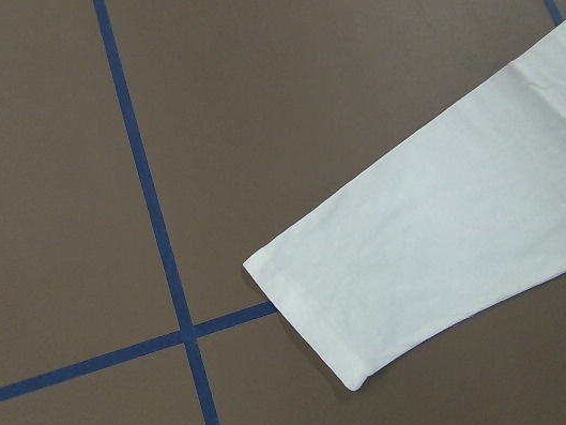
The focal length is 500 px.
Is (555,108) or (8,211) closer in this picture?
(8,211)

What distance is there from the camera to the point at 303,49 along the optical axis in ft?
1.454

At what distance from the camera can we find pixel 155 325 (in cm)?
38.2

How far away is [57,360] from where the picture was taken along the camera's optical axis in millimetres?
373

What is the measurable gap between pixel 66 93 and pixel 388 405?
364mm

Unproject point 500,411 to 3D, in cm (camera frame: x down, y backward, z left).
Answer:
(15.3, -37.9, -16.6)

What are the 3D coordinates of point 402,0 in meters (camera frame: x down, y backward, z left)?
(-0.195, -0.459, -0.110)

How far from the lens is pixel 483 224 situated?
41.3 cm

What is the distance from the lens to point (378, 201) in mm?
413

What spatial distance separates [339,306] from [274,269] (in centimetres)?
5.9

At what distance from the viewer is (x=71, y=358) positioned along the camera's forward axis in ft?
1.226

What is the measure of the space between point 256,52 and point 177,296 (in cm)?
22.0

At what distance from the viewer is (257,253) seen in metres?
0.397

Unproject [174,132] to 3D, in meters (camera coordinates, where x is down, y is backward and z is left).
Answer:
(-0.067, -0.419, 0.091)

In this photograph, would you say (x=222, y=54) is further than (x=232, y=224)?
Yes

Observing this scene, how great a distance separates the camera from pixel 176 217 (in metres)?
0.402

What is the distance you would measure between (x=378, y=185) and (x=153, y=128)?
0.194 m

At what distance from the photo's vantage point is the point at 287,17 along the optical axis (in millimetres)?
450

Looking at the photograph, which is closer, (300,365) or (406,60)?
(300,365)

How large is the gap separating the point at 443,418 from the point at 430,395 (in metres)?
0.019

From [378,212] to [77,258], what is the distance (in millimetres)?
243
